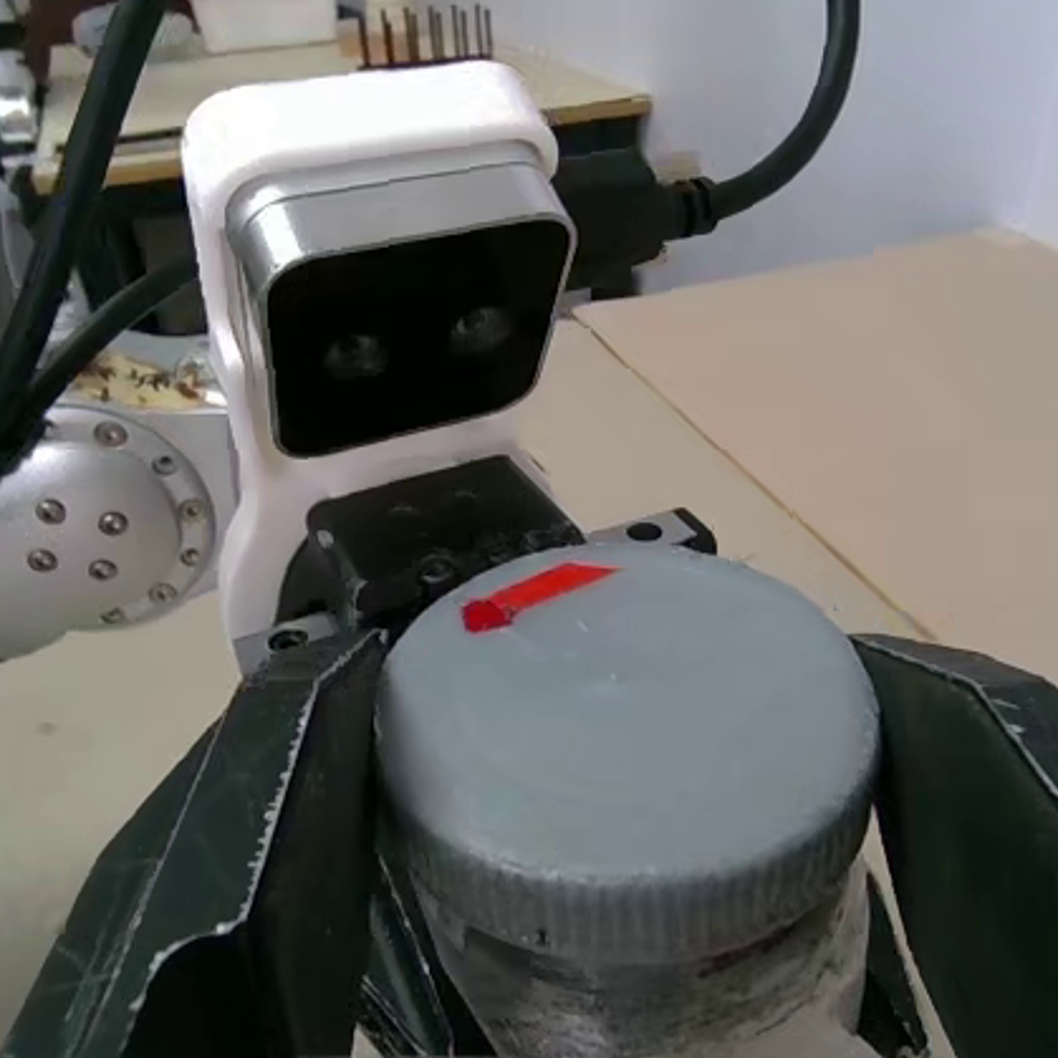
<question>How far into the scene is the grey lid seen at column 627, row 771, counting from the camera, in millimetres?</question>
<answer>83 mm</answer>
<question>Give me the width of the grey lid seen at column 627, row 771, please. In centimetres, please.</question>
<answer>4.3 cm</answer>
